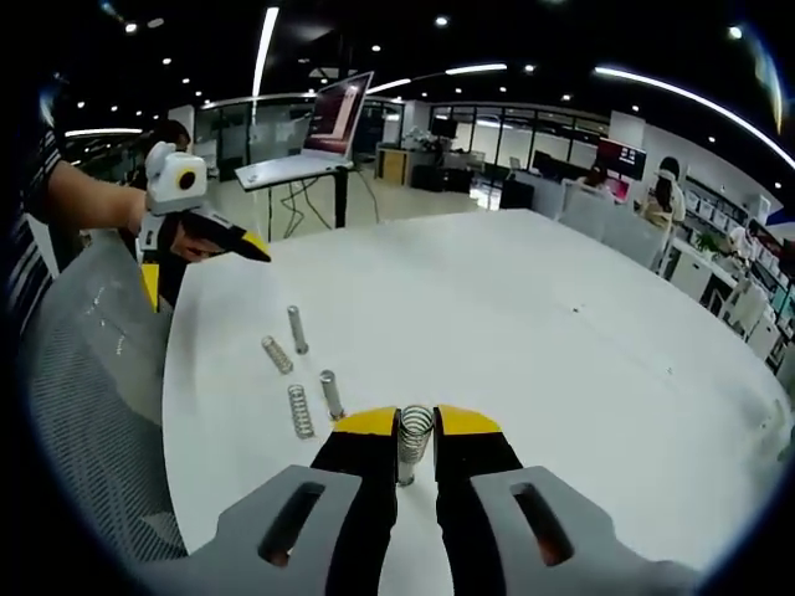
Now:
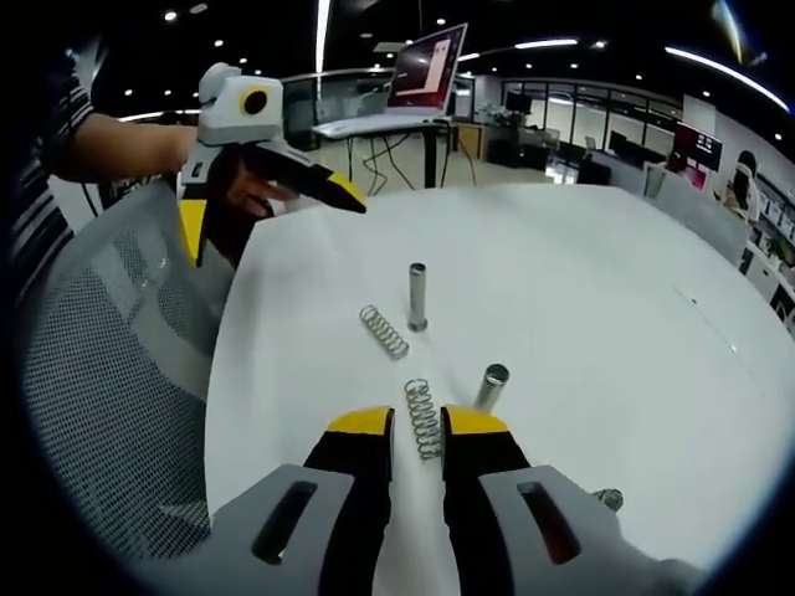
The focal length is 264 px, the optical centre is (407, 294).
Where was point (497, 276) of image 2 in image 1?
[370, 309]
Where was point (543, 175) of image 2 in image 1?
[466, 198]
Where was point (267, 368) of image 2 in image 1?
[202, 385]
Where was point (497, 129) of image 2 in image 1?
[422, 155]
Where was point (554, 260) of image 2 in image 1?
[426, 290]
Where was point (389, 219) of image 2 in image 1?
[297, 262]
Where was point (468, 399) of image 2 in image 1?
[333, 400]
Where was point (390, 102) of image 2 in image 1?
[306, 144]
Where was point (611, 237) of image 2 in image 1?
[495, 261]
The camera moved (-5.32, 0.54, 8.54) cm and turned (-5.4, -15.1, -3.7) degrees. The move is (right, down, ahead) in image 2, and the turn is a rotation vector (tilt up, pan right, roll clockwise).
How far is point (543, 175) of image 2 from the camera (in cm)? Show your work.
Match in image 1: (466, 198)
Lens distortion: too large to triangulate
Estimated depth ≈ 394.6 cm
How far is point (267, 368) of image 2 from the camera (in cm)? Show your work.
Match in image 1: (202, 385)
Lens distortion: too large to triangulate
Estimated depth ≈ 18.3 cm
